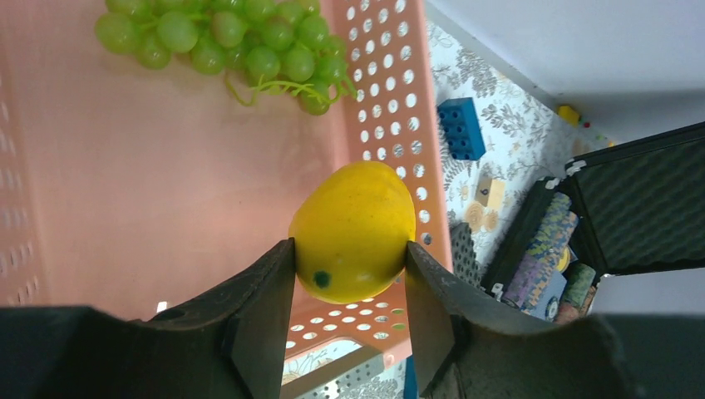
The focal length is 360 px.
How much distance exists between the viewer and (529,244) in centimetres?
46.5

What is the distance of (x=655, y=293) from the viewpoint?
0.70 m

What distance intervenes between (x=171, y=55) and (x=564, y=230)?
51.8 centimetres

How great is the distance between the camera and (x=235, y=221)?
0.23 metres

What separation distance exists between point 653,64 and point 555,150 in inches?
7.47

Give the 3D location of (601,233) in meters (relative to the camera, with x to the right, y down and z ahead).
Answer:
(0.407, 0.049, 0.583)

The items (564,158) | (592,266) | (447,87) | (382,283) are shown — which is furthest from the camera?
(592,266)

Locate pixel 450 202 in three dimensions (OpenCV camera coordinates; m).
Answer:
(0.109, -0.001, 0.407)

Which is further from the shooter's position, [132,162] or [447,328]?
[132,162]

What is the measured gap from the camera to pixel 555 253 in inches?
19.49

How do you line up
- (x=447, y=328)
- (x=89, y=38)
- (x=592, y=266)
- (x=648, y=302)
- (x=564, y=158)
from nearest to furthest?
1. (x=447, y=328)
2. (x=89, y=38)
3. (x=564, y=158)
4. (x=592, y=266)
5. (x=648, y=302)

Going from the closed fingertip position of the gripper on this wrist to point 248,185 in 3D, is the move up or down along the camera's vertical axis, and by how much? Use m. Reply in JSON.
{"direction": "up", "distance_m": 0.030}

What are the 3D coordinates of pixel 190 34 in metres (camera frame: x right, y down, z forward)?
(-0.081, -0.083, 0.175)

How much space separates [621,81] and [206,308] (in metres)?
0.52

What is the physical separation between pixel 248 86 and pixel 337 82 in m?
0.06

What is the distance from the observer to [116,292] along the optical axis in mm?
189

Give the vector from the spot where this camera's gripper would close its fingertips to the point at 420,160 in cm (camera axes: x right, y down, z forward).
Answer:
(4.4, -4.6, 7.7)

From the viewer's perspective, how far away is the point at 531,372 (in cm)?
4.7

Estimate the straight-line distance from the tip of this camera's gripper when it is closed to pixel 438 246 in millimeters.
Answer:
95

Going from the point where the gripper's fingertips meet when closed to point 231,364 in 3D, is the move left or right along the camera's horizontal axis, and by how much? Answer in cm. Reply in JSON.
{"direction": "left", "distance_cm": 2.2}

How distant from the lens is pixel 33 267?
15.5 centimetres

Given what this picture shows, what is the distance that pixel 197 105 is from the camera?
211 millimetres

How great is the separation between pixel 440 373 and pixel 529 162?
489 millimetres

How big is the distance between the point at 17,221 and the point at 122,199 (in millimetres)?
50

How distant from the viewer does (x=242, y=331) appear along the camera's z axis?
2.91 inches

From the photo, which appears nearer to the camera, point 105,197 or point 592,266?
point 105,197
